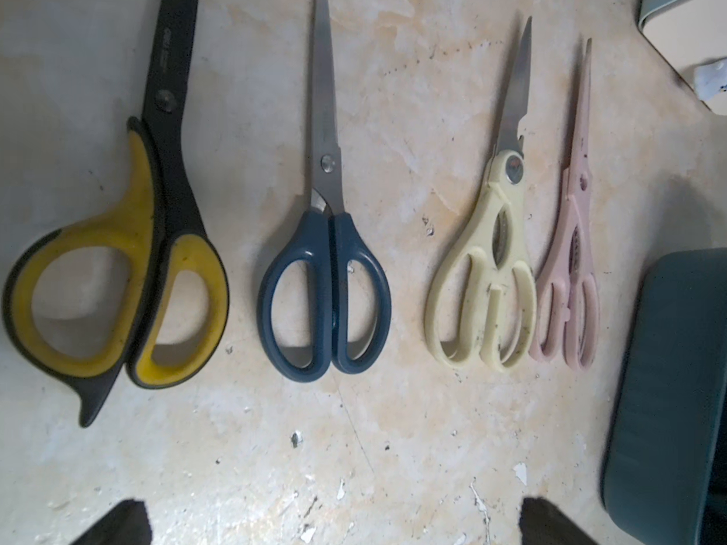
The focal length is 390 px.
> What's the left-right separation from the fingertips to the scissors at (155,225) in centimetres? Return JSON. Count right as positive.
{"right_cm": -6.5}
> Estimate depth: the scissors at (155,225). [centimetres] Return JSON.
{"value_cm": 13.7}
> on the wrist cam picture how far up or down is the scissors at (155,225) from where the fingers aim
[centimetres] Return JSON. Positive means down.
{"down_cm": -4.7}
